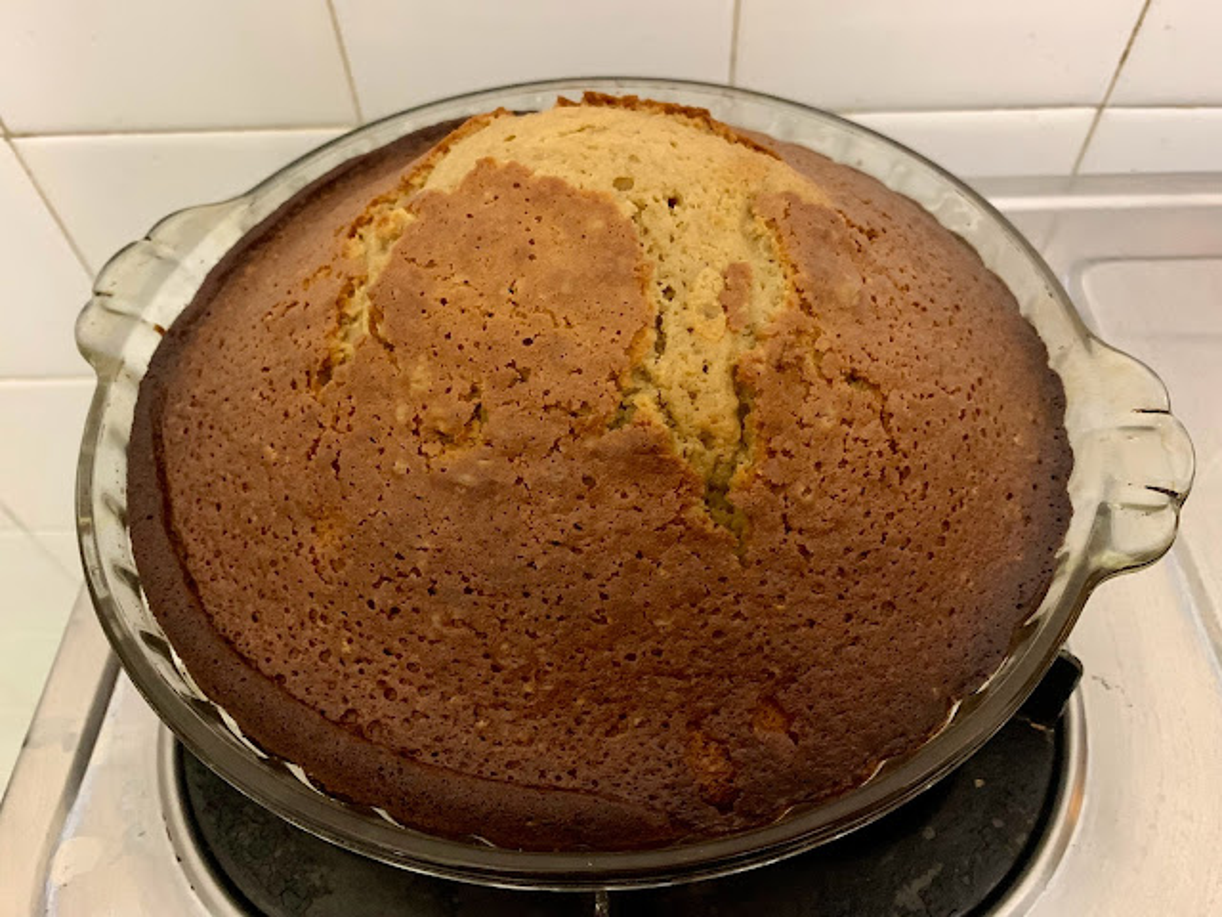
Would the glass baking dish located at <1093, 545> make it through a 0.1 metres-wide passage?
no
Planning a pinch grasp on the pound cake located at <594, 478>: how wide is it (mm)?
217 millimetres
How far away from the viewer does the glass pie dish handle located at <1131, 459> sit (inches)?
15.8 inches
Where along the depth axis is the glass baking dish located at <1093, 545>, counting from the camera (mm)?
390 millimetres
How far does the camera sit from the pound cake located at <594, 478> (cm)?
35.8 centimetres
